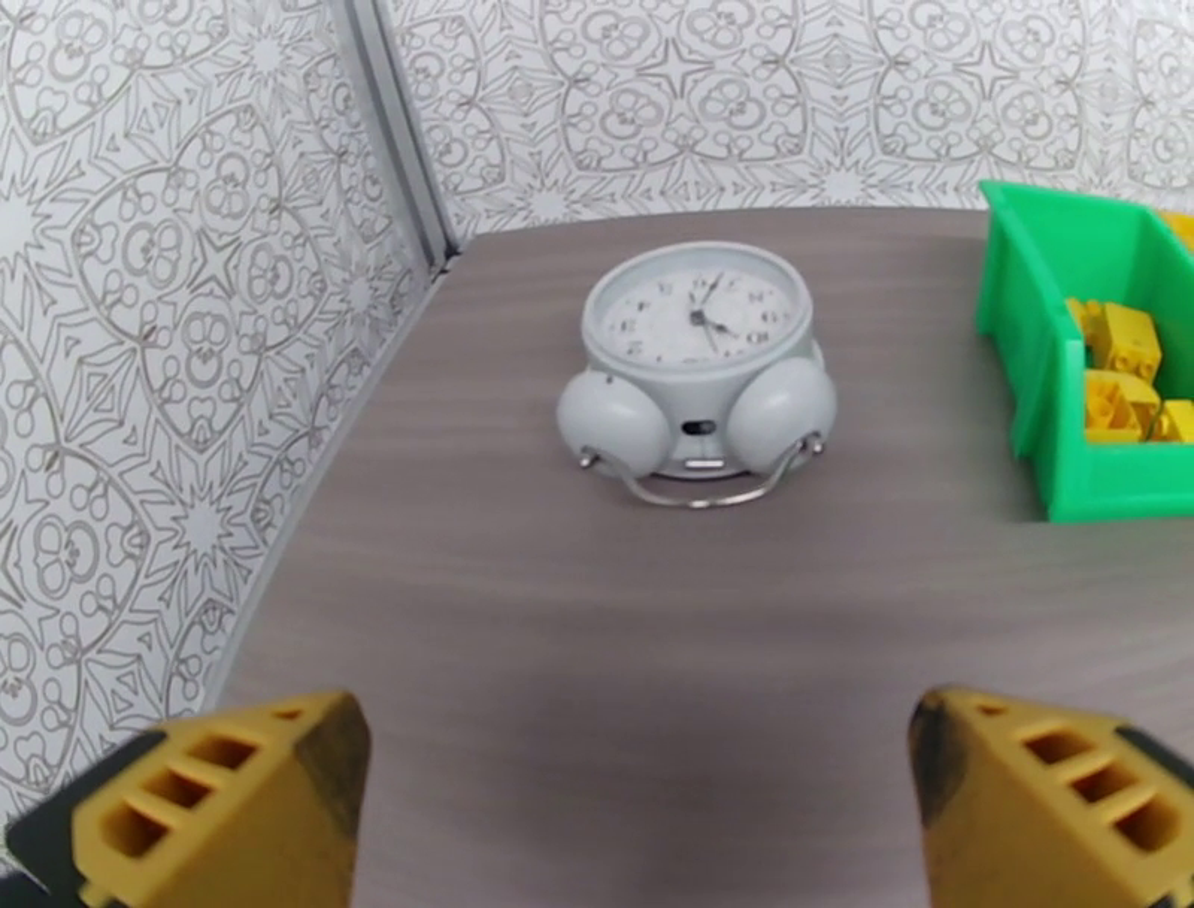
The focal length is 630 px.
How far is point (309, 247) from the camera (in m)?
0.389
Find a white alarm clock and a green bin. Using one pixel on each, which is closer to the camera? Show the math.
White alarm clock: at (706, 383), depth ≈ 23.5 cm
Green bin: at (1054, 244), depth ≈ 26.6 cm
Depths: 23.5 < 26.6
Closer to the camera: white alarm clock
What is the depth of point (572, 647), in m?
0.218
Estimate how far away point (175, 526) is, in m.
0.277
